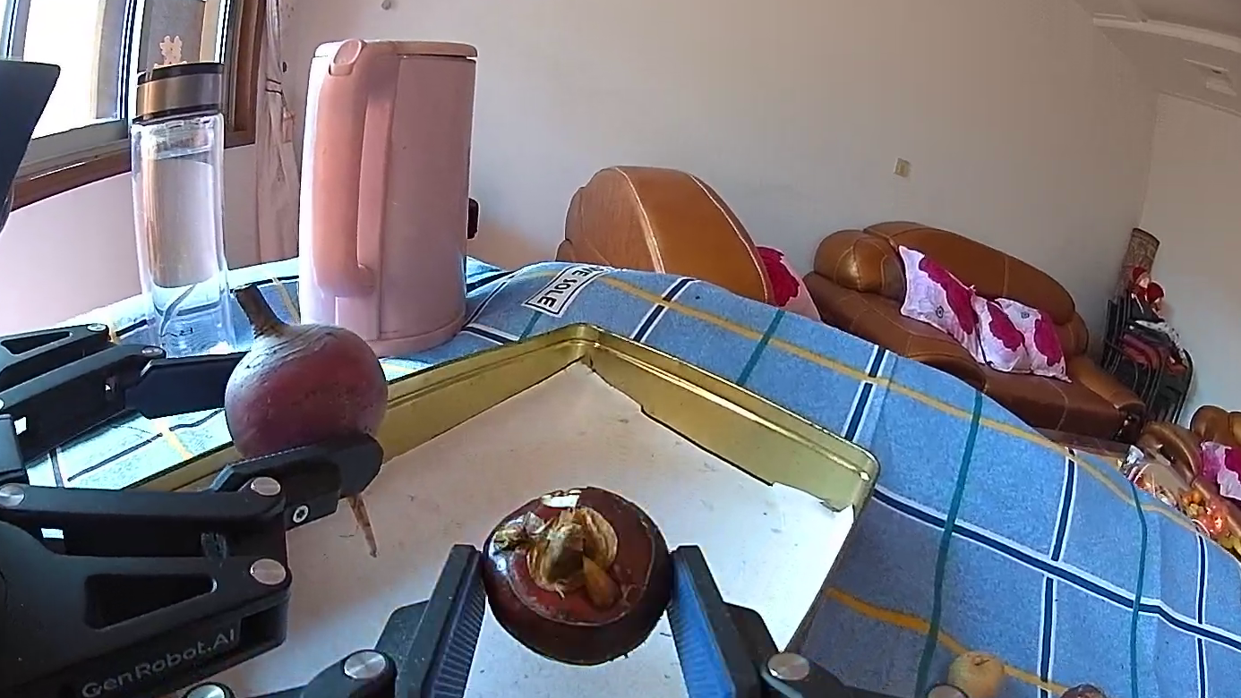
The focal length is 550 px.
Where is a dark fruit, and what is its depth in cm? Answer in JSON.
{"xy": [577, 567], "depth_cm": 10.5}
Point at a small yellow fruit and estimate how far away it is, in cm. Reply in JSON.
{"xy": [975, 672], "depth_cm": 16.5}
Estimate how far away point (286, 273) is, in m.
0.445
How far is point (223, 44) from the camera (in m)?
1.387
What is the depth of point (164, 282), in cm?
27.0
